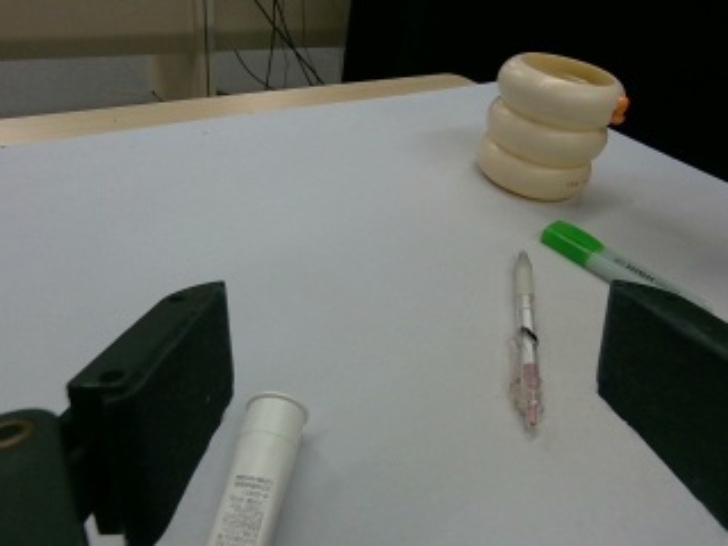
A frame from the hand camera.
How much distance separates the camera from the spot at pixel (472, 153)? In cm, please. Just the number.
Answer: 48.2
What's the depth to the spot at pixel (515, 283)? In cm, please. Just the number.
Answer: 31.7
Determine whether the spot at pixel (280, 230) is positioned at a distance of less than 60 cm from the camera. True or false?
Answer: True
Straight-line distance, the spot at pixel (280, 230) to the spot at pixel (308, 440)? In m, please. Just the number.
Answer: 0.158
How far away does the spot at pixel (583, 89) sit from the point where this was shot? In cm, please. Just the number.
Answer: 35.9
